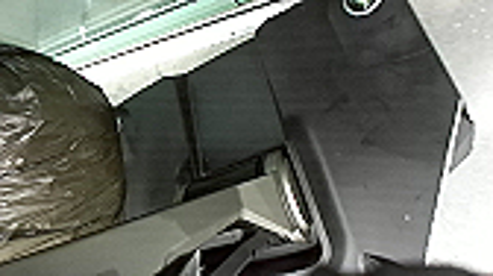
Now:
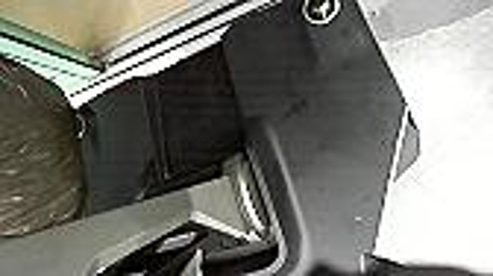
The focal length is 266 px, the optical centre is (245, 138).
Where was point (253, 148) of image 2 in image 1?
[294, 146]
